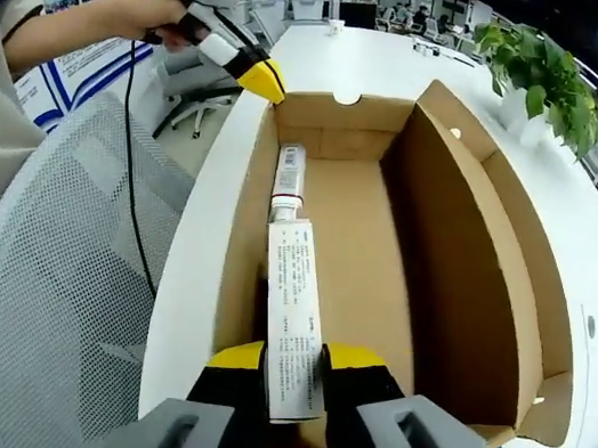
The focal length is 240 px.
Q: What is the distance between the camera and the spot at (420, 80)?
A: 0.494 m.
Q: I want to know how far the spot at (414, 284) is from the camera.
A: 0.186 m.
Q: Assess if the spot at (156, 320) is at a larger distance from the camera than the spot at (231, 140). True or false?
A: False.
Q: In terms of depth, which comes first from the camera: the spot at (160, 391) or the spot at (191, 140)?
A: The spot at (160, 391).
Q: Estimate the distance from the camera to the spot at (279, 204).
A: 0.207 m.
